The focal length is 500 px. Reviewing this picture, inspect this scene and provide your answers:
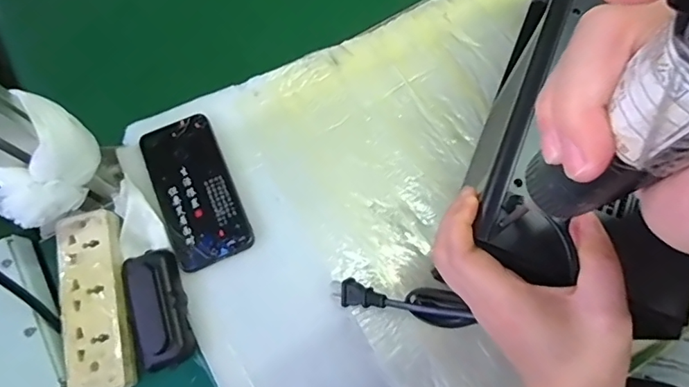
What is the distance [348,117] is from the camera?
539mm

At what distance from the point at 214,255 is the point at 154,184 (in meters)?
0.098

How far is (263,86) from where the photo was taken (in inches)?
21.46

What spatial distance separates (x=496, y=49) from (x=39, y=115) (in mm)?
456

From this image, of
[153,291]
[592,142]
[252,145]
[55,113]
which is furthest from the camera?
[252,145]

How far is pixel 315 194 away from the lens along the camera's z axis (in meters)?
0.513

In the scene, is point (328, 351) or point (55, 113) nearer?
point (55, 113)

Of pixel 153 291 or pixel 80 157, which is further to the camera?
pixel 153 291

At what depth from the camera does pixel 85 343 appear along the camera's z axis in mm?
453

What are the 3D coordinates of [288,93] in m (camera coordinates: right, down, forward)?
(-0.062, -0.110, 0.543)

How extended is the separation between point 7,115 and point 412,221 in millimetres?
354

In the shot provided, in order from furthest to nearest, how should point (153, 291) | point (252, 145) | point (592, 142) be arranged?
point (252, 145)
point (153, 291)
point (592, 142)

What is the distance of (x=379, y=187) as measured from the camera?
51.2 cm

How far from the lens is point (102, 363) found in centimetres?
45.1

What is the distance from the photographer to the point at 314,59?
0.552 metres

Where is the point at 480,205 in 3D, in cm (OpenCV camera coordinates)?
(8.4, 0.7, 31.5)

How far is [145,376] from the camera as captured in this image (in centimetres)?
46.7

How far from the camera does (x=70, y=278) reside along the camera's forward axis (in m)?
0.470

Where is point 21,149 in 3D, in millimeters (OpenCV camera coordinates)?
(-248, -34, 379)

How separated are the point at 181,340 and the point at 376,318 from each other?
0.593 ft

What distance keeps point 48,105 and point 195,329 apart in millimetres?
236

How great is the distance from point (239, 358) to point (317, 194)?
172 millimetres

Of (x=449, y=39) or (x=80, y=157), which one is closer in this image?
(x=80, y=157)
